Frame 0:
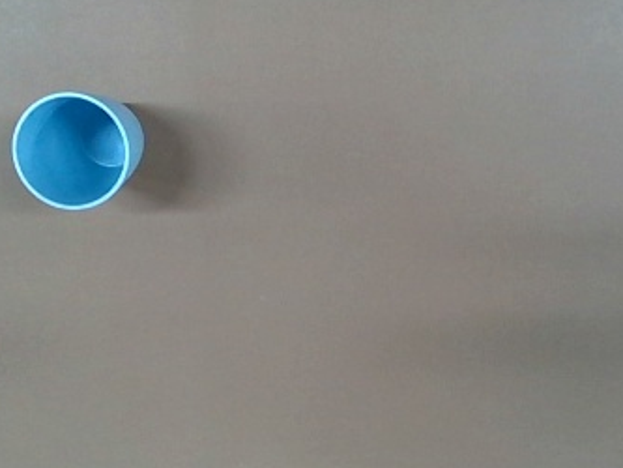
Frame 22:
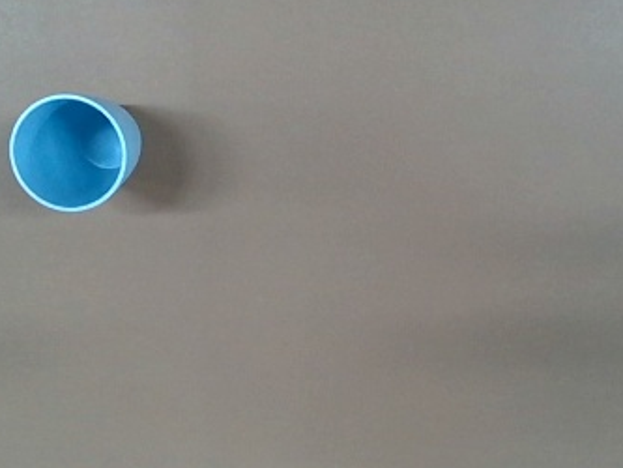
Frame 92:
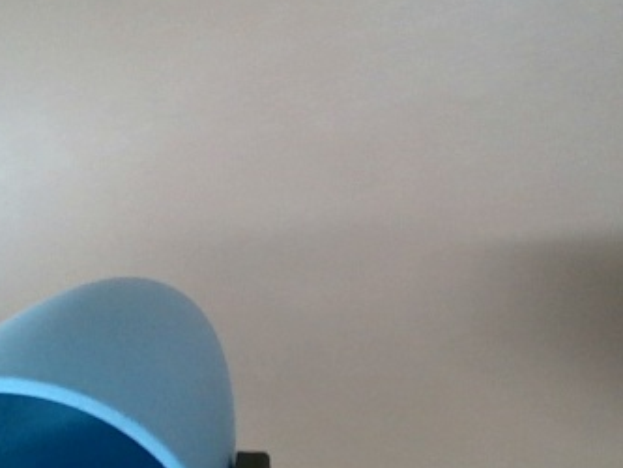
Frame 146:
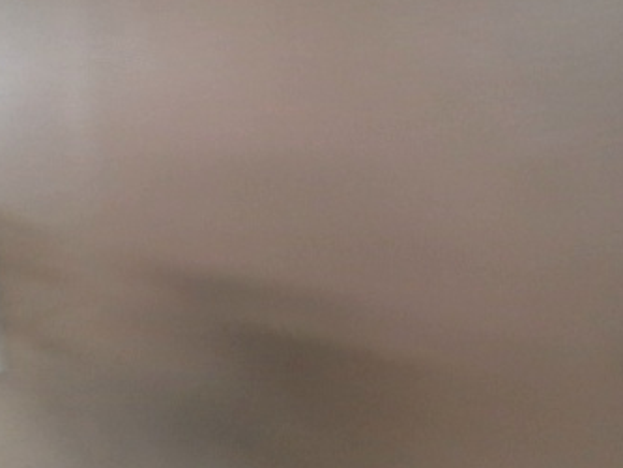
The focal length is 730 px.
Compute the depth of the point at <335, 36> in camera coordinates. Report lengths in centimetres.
49.8
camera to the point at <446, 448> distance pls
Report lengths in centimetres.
50.1
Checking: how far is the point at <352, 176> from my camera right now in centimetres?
51.0
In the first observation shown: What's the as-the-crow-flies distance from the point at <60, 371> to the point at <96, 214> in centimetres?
14.4
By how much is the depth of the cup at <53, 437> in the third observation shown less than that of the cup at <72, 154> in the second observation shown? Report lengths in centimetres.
35.3
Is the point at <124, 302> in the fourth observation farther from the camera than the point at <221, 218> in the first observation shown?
Yep
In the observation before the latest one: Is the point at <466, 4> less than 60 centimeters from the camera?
Yep
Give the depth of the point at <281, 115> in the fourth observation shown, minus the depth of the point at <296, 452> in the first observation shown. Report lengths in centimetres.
-9.4
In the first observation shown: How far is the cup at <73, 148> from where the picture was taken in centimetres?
55.9
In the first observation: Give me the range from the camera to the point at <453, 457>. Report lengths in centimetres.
63.7
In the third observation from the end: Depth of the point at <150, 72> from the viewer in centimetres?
56.4
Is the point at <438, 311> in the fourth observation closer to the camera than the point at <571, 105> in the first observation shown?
Yep
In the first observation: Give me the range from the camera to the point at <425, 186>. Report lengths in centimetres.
58.6
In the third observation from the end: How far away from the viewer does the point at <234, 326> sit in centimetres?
60.9
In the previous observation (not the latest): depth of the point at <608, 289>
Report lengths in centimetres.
34.1
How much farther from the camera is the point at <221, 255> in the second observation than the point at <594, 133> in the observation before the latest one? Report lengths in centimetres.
26.6
